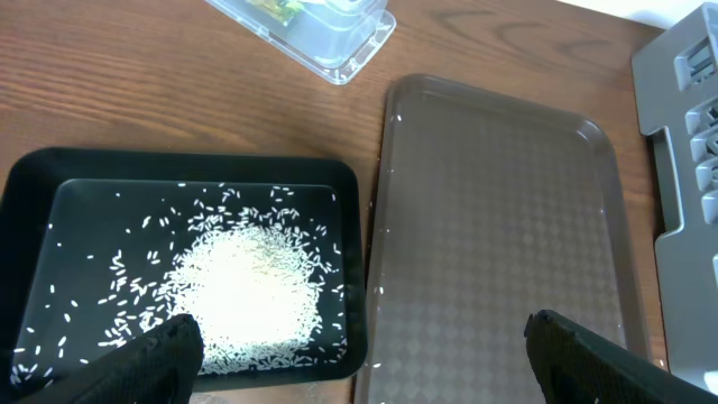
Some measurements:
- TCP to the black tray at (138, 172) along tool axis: 23 cm.
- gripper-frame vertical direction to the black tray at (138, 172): Down.
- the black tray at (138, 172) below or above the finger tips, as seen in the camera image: Above.
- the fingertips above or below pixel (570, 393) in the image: Above.
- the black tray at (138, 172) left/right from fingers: Left: 20 cm.
